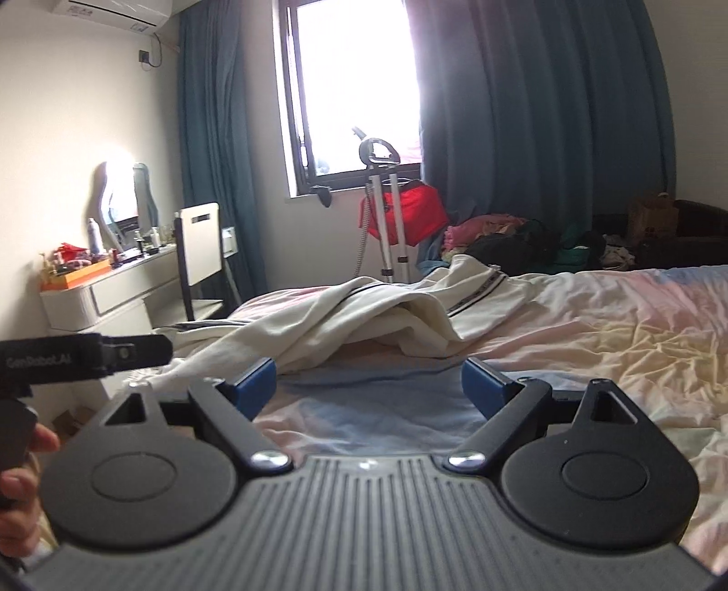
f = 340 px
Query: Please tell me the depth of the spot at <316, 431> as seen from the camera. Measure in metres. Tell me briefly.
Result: 0.41m or so.
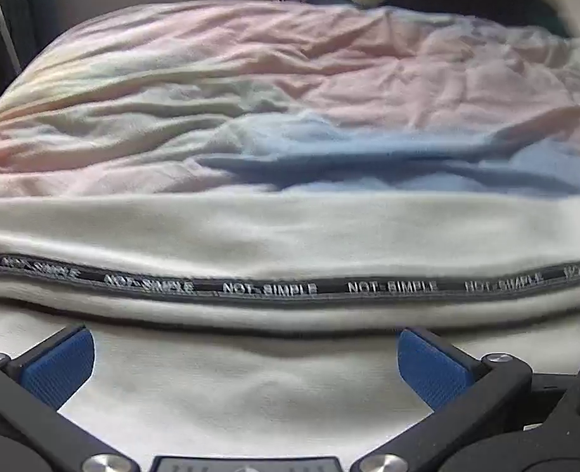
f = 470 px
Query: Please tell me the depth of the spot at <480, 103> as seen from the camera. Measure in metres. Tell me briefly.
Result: 0.46m or so.
